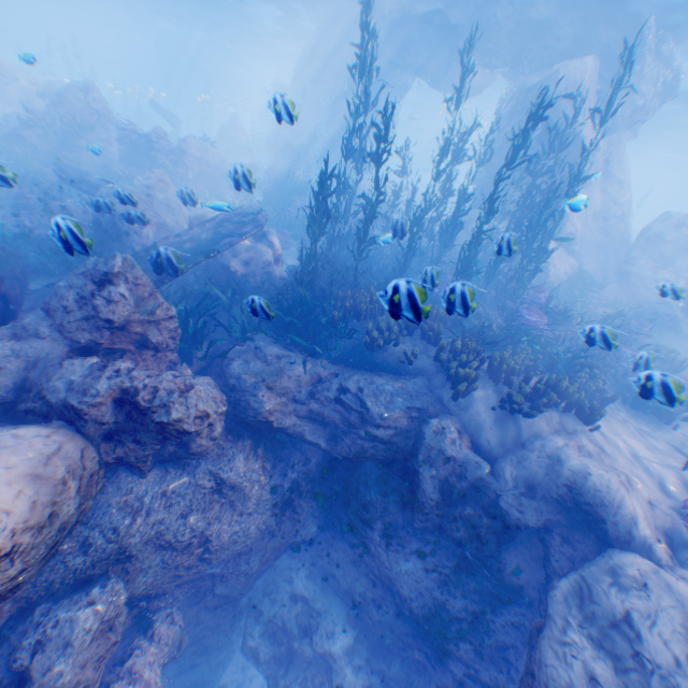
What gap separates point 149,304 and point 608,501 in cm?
883

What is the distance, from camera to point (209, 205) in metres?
7.61

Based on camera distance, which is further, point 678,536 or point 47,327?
point 678,536

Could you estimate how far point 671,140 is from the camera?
36594 millimetres

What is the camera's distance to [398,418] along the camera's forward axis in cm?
780

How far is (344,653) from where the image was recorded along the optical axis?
27.2 ft

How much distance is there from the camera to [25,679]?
14.8ft

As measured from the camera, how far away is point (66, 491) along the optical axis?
415 centimetres

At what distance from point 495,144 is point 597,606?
20939 mm

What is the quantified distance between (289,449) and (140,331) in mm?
4207

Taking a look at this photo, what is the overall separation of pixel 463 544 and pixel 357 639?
13.3 feet

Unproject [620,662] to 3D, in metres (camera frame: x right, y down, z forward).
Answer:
(3.77, 4.34, 4.69)

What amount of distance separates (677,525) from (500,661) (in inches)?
167

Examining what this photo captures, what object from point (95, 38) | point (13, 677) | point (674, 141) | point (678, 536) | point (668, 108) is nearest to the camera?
point (13, 677)

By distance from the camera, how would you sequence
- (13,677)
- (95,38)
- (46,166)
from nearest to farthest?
(13,677)
(46,166)
(95,38)

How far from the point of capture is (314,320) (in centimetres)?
898

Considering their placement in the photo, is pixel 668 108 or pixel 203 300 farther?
pixel 668 108

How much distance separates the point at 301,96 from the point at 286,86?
11.8 ft

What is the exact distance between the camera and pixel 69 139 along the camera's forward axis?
56.3 feet

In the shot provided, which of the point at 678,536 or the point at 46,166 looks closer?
the point at 678,536

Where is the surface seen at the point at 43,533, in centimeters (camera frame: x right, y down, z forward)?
(-329, 208, 377)

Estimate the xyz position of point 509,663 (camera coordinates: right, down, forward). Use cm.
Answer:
(321, 622, 670)

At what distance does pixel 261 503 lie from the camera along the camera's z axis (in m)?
7.69
